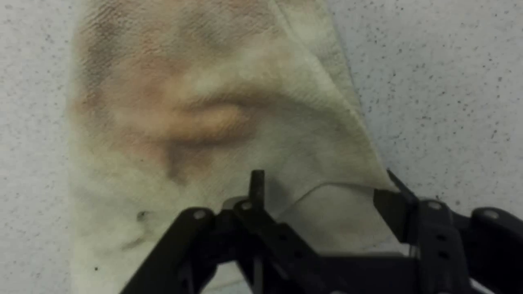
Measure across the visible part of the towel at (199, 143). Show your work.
True size ≈ 17.9 cm
Opposite edges: (69, 147), (369, 139)
Size in pixels = √((369 - 69)² + (147 - 139)²) = 300 px
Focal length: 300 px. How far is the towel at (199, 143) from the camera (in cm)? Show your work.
Depth = focal length · true size / size in pixels = 300 · 17.9 / 300 = 17.9 cm
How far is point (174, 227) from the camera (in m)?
0.108
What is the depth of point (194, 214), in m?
0.114
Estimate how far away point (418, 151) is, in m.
0.171
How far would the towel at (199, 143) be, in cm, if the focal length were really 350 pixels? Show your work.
Depth = focal length · true size / size in pixels = 350 · 17.9 / 300 = 20.9 cm
